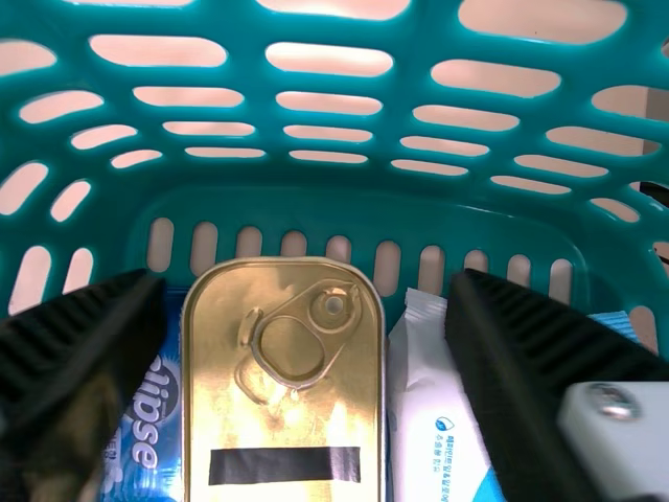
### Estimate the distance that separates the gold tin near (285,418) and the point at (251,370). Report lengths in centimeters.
1.7

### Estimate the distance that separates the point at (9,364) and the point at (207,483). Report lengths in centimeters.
6.4

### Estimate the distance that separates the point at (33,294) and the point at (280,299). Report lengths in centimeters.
7.8

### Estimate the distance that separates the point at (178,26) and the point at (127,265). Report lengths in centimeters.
11.3

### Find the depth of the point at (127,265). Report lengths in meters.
0.160

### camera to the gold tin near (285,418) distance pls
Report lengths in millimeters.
116

